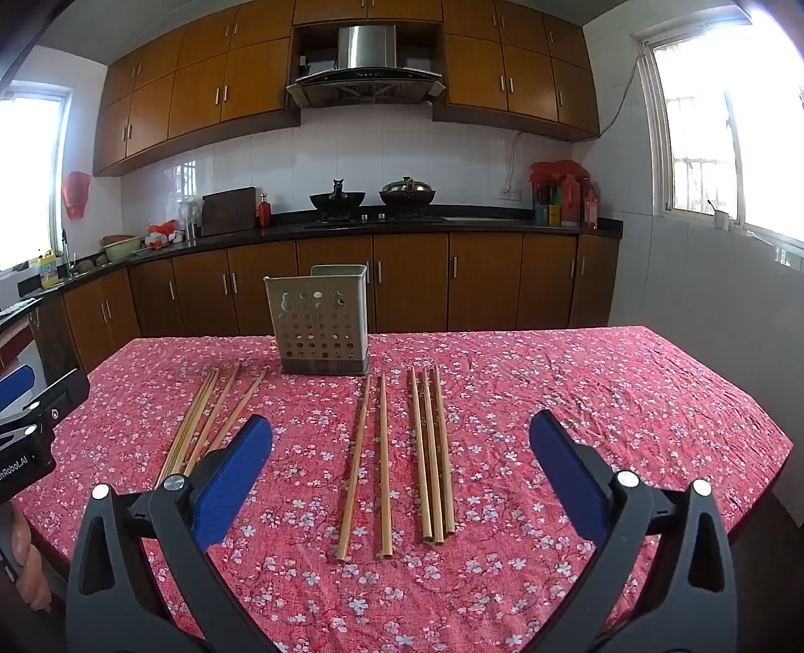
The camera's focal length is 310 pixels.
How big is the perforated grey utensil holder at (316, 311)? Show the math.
Physical size ≈ 15.8 cm
Edges: (315, 266), (317, 374)
Size in pixels = sqrt((317 - 315)^2 + (374 - 266)^2) = 108 px
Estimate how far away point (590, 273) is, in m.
1.66
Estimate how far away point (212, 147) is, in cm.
164.7
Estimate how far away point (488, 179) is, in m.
1.96
